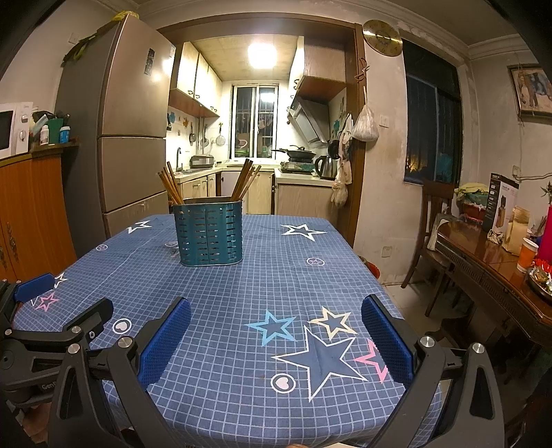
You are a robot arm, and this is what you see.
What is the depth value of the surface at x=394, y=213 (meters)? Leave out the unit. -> 1.429
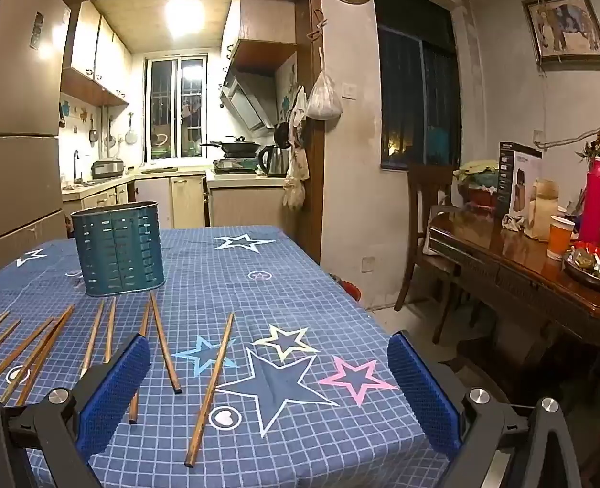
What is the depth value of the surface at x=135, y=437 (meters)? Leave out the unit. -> 0.175
